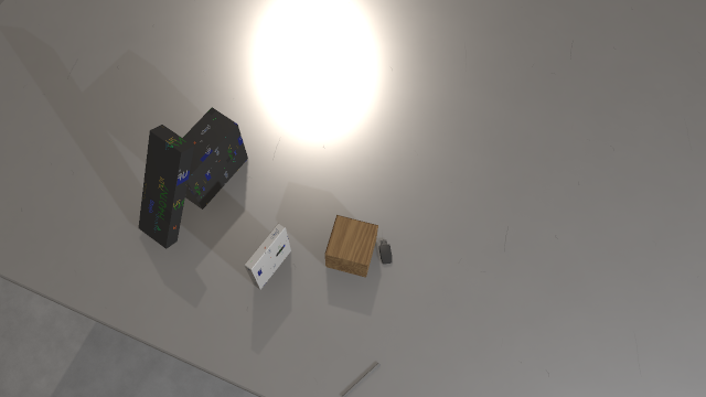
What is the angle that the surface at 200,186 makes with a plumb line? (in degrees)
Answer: 0
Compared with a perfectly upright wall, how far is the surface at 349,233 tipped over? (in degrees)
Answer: 90
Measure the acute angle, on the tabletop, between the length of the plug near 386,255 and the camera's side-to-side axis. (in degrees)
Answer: 81
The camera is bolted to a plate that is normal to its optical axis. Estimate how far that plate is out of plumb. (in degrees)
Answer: 66
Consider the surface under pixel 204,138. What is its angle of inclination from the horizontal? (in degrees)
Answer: 0
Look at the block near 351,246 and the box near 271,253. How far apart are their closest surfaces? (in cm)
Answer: 4.7
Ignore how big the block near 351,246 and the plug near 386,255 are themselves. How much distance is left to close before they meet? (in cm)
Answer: 0.5
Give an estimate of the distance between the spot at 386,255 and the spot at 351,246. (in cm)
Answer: 6.4
